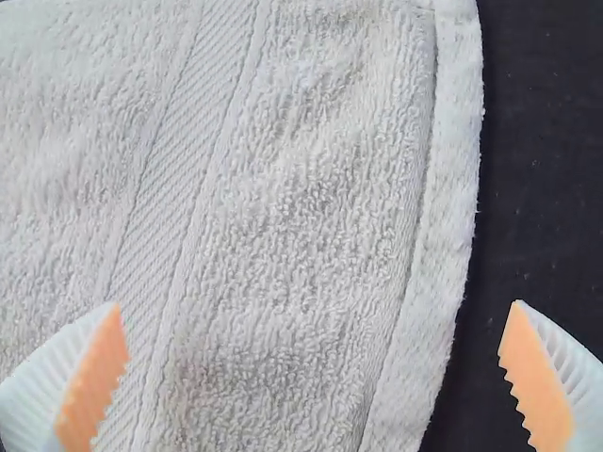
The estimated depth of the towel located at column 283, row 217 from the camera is 14 centimetres.
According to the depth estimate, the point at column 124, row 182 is 15 centimetres from the camera.
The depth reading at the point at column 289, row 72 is 15 centimetres.
